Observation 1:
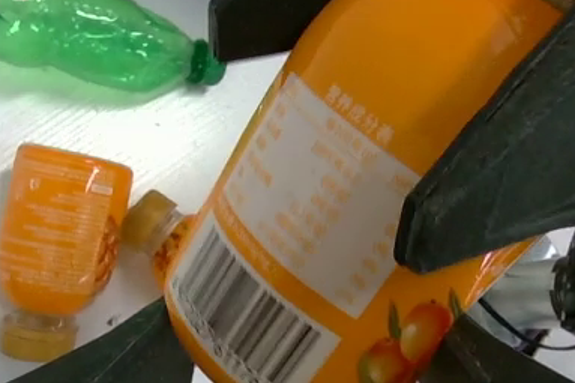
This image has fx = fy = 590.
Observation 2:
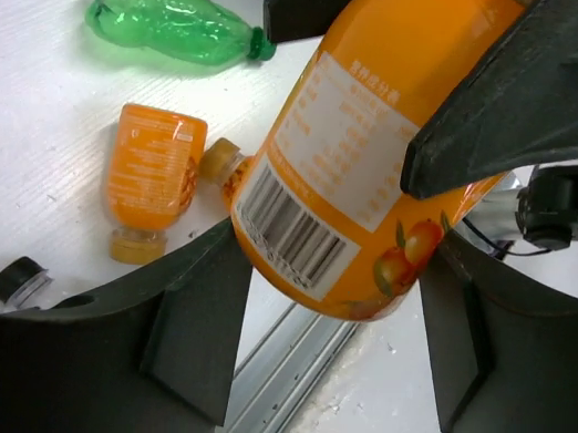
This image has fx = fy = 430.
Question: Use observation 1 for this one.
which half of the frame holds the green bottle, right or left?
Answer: Left.

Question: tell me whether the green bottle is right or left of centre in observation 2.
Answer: Left.

